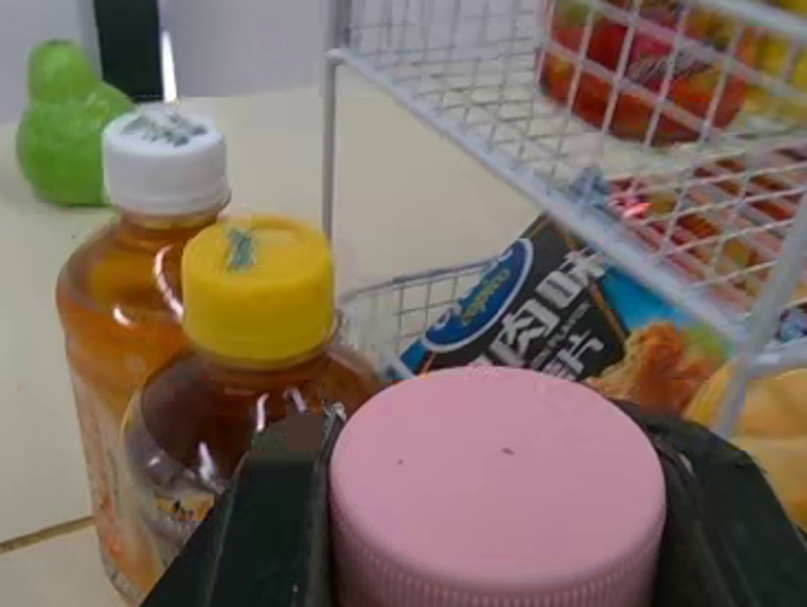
Would a finger opening of 1 cm be wide enough for the white cap @ (164, 155)? Format: JSON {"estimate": false}
Toward the yellow-capped bottle: must the green pear shift left or right in the frame? Format: JSON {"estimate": "right"}
would the green pear travel farther from the camera or closer to it on its way to the yellow-capped bottle? Format: JSON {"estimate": "closer"}
On screen, must the yellow-capped bottle move down or up to reach the green pear? Format: JSON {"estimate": "up"}
